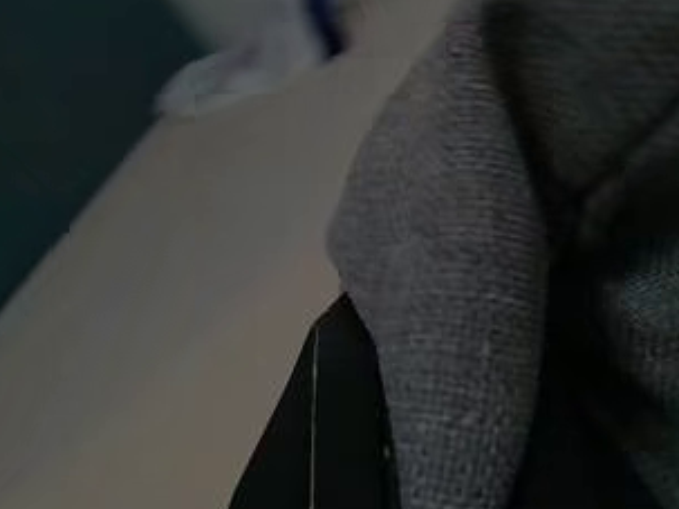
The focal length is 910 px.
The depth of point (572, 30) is 0.08 meters.
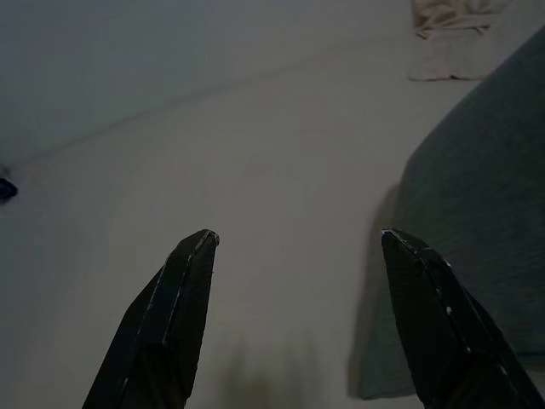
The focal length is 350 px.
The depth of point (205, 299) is 0.10 meters.
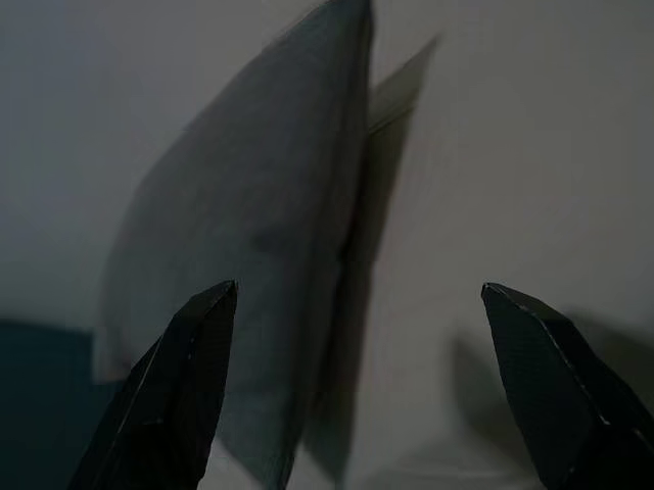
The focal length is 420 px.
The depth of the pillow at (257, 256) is 0.20 meters.
